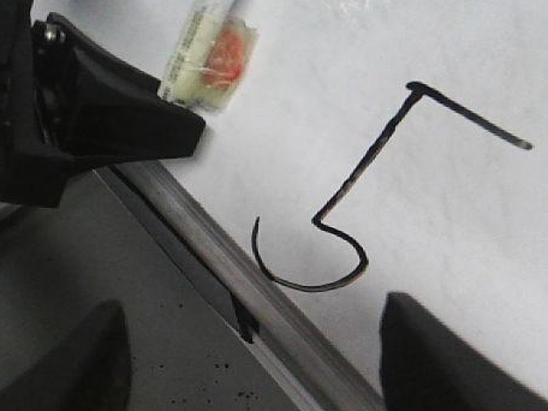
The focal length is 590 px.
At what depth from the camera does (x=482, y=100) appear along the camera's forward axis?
219 millimetres

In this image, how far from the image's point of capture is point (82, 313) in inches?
48.82

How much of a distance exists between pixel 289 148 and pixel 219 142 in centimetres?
4.2

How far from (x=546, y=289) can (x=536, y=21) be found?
94mm

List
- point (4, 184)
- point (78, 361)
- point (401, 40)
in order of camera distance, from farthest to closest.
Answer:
point (401, 40) > point (4, 184) > point (78, 361)

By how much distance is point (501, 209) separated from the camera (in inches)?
8.70

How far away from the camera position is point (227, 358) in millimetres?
1183

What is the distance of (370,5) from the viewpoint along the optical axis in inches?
9.38

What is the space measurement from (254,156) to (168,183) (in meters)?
0.059

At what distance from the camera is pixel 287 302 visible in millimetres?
281

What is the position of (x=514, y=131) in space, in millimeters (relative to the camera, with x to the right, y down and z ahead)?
(87, -27, 214)

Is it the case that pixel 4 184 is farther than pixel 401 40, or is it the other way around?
pixel 401 40

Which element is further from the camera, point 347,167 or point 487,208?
point 347,167

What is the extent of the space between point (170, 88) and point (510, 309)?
0.563 ft

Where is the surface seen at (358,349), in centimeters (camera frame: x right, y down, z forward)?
(3.7, 6.3, 26.3)

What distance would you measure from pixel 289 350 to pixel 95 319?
18.6cm

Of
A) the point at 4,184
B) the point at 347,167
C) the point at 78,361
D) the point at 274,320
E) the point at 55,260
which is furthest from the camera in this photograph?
the point at 55,260

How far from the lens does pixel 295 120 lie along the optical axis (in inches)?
10.47

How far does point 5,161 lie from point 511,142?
0.175 metres

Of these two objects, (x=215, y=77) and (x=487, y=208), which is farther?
(x=215, y=77)

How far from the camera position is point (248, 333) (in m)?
0.300

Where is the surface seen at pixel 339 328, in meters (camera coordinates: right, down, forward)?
(0.029, 0.055, 0.267)

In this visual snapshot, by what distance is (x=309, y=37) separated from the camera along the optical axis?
0.256m
